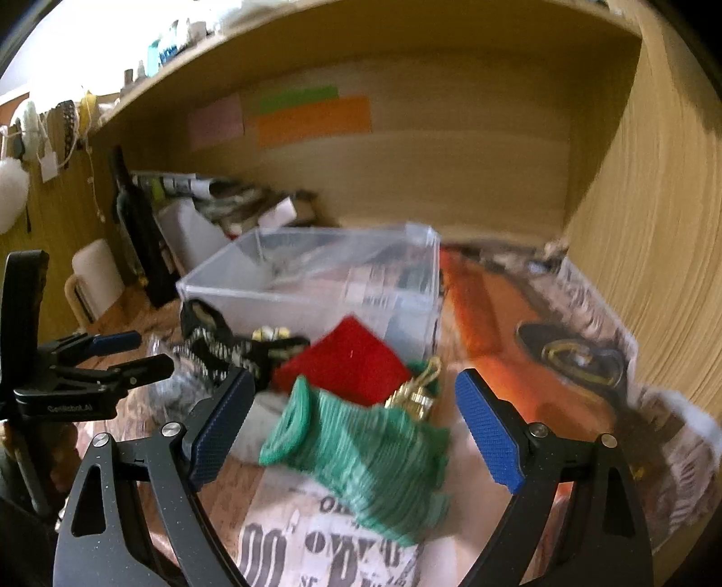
- Find the bin and give the pixel.
- <316, 280>
- Where in the image do you see a red cloth, and how far from the camera (in cm)?
- <348, 361>, 18.6 centimeters
- I need to know which is nearer the camera, the spot at <324, 478> or the gold clasp.
- the spot at <324, 478>
